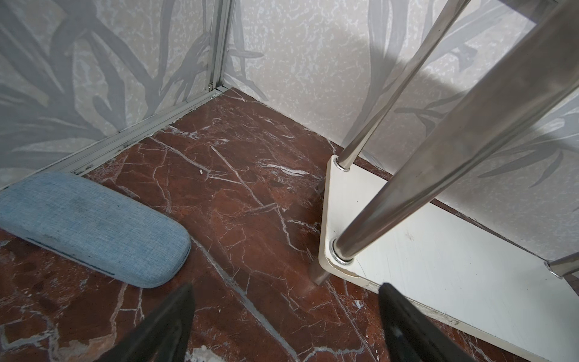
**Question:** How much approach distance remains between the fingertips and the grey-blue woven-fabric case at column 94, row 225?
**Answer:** 3.3 inches

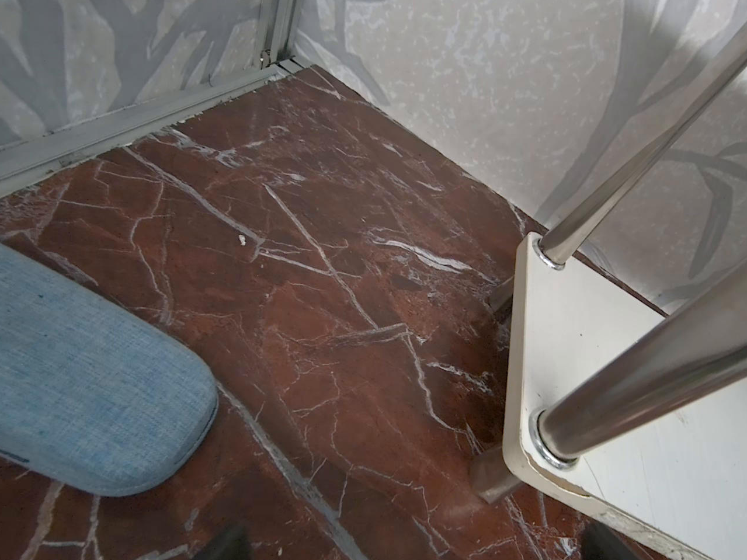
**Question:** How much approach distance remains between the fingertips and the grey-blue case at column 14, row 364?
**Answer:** 2.3 inches

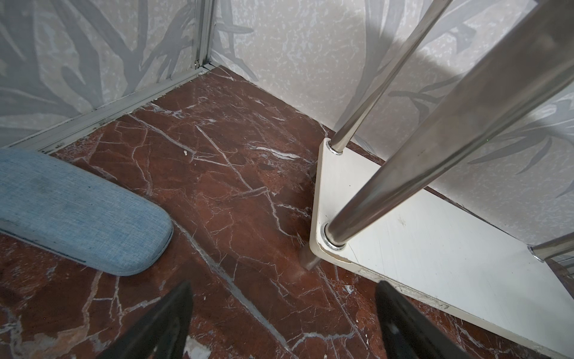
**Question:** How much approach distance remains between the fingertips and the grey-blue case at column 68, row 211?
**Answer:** 2.9 inches

